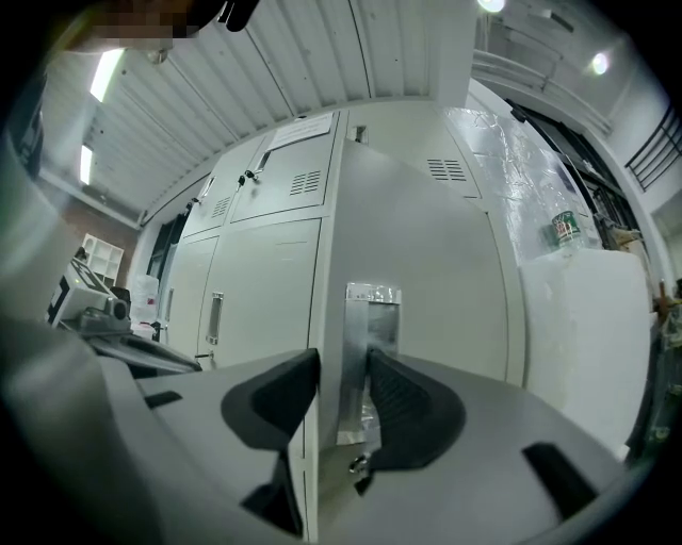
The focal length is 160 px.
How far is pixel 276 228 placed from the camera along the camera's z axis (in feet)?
0.995

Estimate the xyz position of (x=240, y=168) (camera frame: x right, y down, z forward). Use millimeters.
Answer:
(-351, -353, 439)

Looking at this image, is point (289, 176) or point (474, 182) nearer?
point (474, 182)

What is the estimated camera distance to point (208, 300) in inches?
11.96

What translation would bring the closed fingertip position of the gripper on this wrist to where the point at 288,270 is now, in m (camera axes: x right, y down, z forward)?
(-0.087, -0.055, 0.161)

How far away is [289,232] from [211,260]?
23.8cm

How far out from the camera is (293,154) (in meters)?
0.373

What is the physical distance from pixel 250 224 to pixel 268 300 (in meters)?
0.191

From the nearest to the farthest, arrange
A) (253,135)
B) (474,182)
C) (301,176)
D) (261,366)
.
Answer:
(261,366)
(474,182)
(301,176)
(253,135)

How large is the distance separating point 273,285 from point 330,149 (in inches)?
13.63

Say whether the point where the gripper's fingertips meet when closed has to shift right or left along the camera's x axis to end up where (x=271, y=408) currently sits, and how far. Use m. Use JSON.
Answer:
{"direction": "left", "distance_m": 0.025}

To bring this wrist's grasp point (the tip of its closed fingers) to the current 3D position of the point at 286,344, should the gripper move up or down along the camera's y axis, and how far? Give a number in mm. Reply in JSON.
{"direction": "down", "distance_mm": 60}

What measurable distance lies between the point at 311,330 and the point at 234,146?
7.425 feet

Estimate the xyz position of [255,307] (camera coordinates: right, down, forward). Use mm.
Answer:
(-157, 63, 264)

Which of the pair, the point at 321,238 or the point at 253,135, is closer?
the point at 321,238

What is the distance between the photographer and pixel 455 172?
0.797 ft

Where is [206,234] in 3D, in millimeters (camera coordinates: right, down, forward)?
(-399, -109, 381)

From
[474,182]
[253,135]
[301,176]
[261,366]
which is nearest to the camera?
[261,366]

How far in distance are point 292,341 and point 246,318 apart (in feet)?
0.346

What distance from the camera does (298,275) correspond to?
260 mm

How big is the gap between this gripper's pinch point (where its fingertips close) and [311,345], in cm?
13.3

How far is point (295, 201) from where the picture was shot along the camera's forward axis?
0.313 meters

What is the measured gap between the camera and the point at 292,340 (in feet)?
0.757

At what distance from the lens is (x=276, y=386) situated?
6.2cm

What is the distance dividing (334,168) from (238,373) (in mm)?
373

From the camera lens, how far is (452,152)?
25.7 cm

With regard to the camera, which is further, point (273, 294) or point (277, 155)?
point (277, 155)
